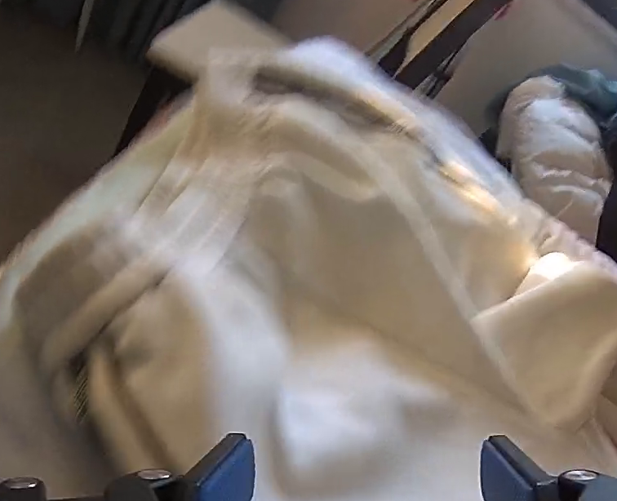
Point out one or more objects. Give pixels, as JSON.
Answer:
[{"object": "cream garment", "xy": [299, 256]}, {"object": "cuff", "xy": [560, 330]}]

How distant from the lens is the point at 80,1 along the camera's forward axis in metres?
1.687

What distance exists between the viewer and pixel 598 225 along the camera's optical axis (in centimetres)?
118.9

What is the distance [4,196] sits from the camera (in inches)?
46.60

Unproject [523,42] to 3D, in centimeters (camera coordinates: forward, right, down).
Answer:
(155.0, 58.4, -59.3)

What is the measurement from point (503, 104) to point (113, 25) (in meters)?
1.191

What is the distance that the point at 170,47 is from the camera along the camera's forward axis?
3.429 feet

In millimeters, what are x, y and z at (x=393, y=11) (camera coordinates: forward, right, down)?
(1631, 228, -687)

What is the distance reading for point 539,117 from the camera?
1.270 m

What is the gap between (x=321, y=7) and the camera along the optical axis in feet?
5.538

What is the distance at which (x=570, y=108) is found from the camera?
4.439 ft

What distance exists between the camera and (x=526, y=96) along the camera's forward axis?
1.359 m
